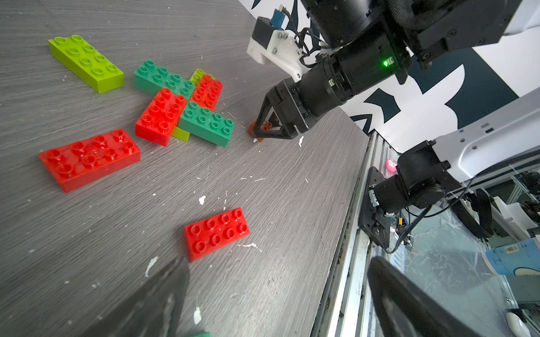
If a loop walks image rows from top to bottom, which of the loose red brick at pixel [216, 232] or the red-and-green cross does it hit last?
The loose red brick.
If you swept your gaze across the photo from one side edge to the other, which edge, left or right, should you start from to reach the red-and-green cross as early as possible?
Left.
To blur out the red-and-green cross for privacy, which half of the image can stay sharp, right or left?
Right.
